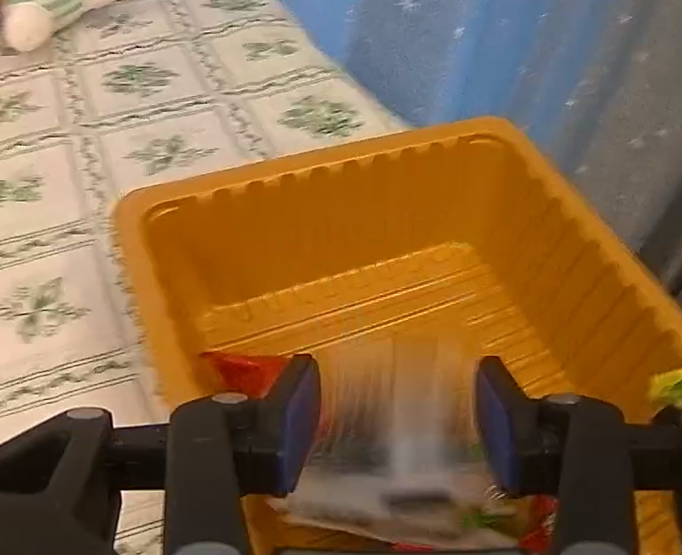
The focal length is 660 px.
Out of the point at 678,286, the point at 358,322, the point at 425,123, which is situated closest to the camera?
the point at 358,322

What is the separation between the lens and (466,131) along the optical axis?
1.114ft

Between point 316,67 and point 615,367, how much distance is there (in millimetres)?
296

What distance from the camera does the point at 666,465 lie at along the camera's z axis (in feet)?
0.297

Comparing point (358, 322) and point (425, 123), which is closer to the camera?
point (358, 322)

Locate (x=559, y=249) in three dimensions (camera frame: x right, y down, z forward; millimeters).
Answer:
(108, -13, 319)

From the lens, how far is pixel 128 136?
40.0cm

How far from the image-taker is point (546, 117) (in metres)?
1.086

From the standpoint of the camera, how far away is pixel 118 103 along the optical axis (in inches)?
16.57

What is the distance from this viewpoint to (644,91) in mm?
978

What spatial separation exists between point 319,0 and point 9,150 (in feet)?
1.789

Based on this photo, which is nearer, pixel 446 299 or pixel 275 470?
pixel 275 470

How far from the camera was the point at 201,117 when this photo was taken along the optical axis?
1.374 ft

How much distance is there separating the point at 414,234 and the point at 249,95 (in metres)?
0.165

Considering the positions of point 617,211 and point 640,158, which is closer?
point 640,158

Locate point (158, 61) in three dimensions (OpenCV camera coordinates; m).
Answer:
(-0.137, -0.155, 0.457)

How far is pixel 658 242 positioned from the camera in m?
1.294

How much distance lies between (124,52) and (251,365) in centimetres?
30.8

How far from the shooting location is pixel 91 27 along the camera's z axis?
481 mm

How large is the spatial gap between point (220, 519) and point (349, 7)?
84.9 cm

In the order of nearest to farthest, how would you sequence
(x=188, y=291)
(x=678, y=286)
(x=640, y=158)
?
(x=188, y=291)
(x=640, y=158)
(x=678, y=286)

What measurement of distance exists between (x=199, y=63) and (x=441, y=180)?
221 mm

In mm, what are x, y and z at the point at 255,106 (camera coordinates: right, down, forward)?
(-58, -113, 431)
